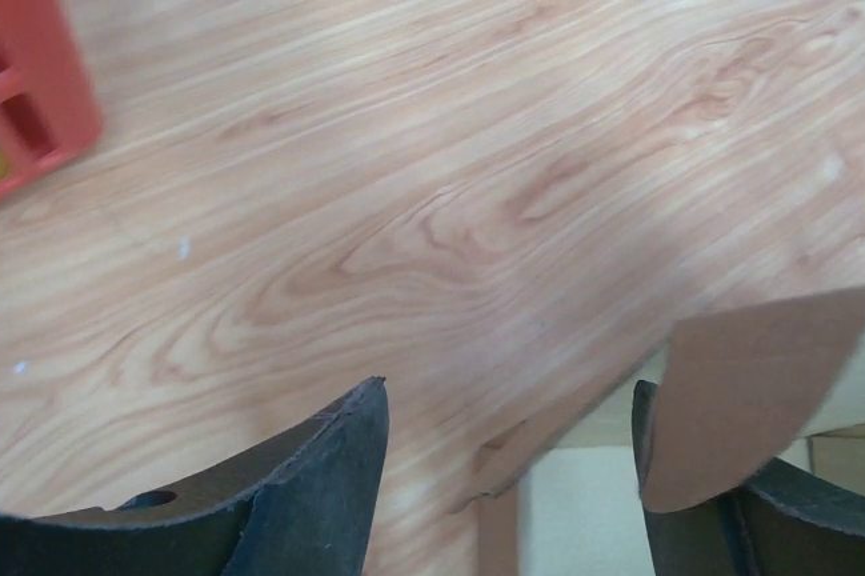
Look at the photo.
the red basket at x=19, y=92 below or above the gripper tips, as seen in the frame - above
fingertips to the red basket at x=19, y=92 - 153 mm
